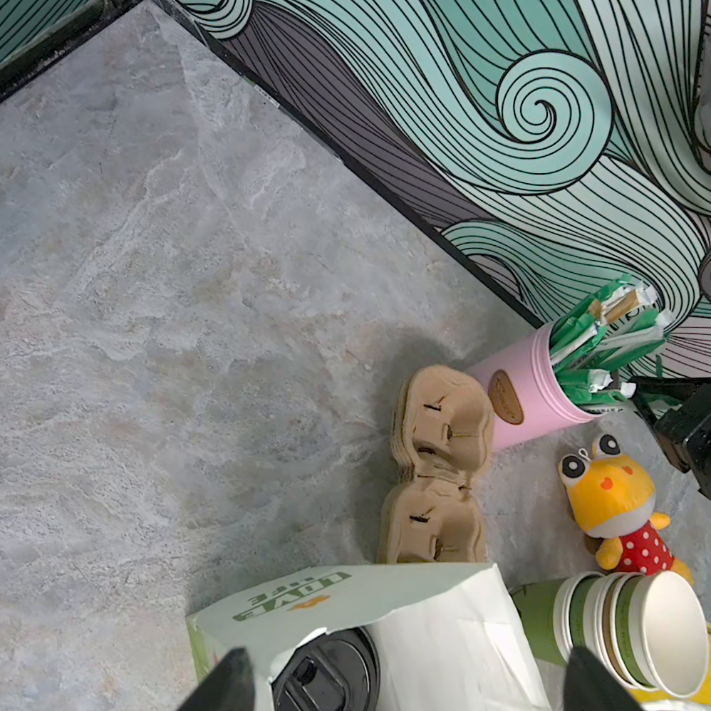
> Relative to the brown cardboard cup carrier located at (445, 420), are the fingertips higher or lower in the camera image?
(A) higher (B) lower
(B)
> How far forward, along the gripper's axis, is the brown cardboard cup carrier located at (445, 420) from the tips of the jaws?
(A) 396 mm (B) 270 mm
(A)
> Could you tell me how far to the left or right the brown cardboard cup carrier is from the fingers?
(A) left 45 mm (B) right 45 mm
(B)
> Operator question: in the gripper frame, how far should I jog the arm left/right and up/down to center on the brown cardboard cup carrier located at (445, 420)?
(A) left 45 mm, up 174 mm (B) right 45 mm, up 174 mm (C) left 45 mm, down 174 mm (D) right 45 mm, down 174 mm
(D)
